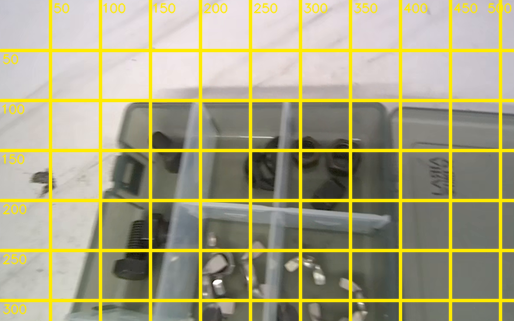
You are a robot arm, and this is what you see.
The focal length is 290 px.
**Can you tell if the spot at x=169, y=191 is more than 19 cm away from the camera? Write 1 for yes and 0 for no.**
1

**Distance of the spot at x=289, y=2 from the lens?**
Depth: 30.2 cm.

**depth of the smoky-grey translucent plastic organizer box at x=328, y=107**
Depth: 20.5 cm.

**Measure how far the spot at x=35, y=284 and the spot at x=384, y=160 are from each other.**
About 29.6 cm, straight-line.

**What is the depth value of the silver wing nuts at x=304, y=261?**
Somewhere near 21.4 cm.

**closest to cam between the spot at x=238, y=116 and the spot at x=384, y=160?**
It looks like the spot at x=384, y=160 is nearer.

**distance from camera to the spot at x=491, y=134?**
Approximately 20.7 cm.

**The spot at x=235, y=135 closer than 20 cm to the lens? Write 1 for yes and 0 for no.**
0

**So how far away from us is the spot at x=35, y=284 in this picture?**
Somewhere near 24.7 cm.

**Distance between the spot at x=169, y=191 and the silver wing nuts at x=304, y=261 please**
Best guess: 12.5 cm.

